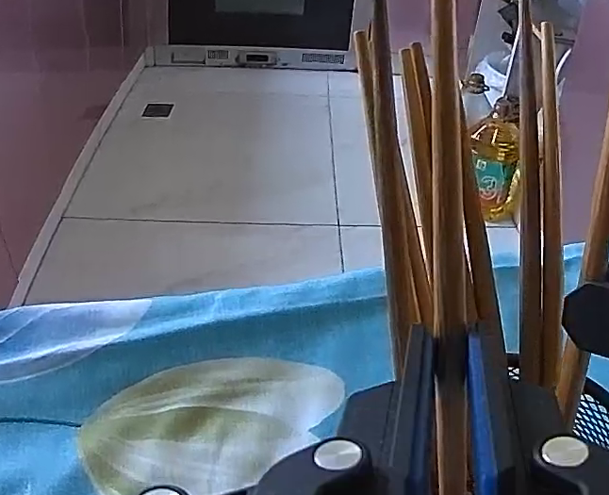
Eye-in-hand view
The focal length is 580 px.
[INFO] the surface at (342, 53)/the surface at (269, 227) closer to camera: the surface at (269, 227)
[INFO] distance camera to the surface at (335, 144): 1.90 metres
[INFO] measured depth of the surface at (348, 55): 2.31 metres
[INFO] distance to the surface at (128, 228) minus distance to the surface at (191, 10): -0.65 metres
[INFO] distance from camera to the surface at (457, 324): 0.12 metres
